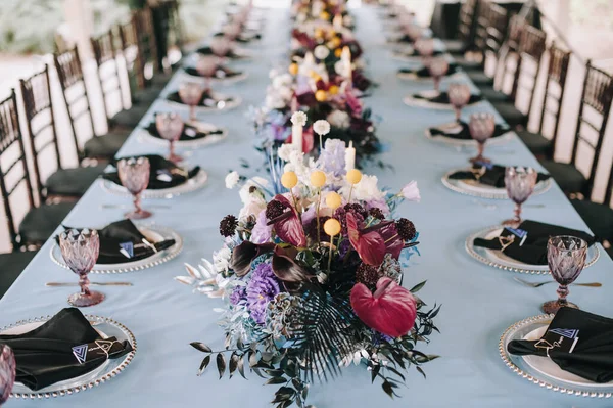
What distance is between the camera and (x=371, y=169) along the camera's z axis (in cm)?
246

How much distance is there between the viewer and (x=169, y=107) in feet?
10.5

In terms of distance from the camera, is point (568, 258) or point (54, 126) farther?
point (54, 126)

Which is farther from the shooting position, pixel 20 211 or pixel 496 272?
pixel 20 211

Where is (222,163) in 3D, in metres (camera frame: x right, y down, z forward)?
(-0.30, -0.14, 2.51)

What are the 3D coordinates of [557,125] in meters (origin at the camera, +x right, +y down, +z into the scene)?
(1.22, -0.38, 3.45)

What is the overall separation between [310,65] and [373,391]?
5.57ft

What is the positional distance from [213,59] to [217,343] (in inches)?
90.8

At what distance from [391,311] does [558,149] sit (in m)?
4.40

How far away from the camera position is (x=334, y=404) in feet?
4.17

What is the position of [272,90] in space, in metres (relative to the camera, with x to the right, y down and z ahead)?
(-0.12, -0.40, 2.48)

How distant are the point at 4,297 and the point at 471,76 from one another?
415cm

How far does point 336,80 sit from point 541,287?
1.21m

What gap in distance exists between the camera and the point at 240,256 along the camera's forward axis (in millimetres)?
1305

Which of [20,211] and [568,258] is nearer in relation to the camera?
[568,258]

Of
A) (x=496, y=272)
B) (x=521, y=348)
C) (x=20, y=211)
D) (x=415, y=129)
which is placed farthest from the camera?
(x=20, y=211)

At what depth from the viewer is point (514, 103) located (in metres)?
4.36

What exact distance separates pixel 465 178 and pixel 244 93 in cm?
152

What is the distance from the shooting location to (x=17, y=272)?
7.50 feet

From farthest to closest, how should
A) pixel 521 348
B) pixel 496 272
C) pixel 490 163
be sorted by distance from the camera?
pixel 490 163 > pixel 496 272 > pixel 521 348

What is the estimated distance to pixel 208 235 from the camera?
194 centimetres

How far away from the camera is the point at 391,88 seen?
11.9 feet

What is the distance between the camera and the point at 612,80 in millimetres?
2789
